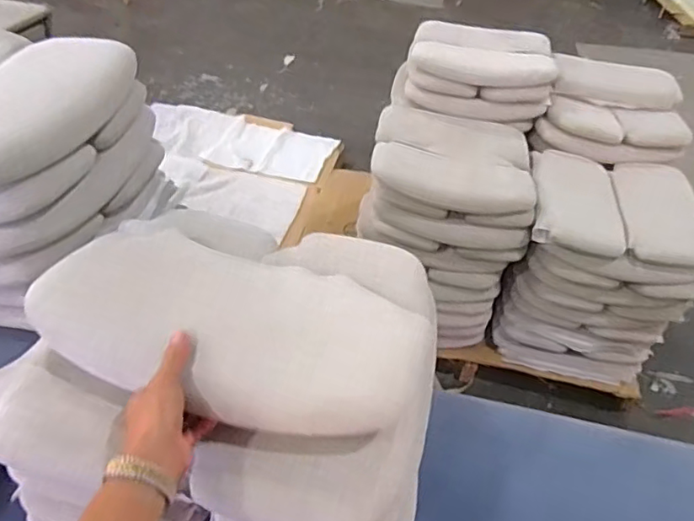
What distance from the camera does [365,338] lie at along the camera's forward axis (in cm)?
62.7

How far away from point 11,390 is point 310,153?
2186 millimetres

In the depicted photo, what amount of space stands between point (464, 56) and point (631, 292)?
34.17 inches

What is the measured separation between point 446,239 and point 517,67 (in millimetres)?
598

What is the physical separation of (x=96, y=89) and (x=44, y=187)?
19.2cm

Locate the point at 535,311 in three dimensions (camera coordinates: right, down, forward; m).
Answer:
(0.576, 0.156, 1.750)

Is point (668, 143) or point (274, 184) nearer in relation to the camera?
point (668, 143)

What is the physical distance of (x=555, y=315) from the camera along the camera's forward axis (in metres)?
1.723

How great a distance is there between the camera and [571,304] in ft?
5.473

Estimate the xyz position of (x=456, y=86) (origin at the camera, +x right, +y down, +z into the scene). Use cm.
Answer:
(35.2, -55.7, 183.0)

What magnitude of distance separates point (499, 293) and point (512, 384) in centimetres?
32.4

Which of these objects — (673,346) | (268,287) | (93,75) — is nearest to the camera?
(268,287)

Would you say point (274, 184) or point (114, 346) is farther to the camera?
point (274, 184)

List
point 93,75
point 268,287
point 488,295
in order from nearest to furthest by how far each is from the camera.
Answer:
point 268,287, point 93,75, point 488,295

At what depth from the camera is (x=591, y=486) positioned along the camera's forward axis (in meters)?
0.820

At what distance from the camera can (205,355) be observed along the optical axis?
58.1 centimetres

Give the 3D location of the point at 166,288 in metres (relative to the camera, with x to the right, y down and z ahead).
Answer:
(-0.207, 0.032, 0.655)

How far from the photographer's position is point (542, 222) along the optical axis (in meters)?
1.505

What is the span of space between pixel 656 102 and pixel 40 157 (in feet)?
5.738

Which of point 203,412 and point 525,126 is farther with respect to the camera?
point 525,126

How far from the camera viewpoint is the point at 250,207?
243.6 cm

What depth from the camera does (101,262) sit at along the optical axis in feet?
2.271

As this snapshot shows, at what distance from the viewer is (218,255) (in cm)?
73.2
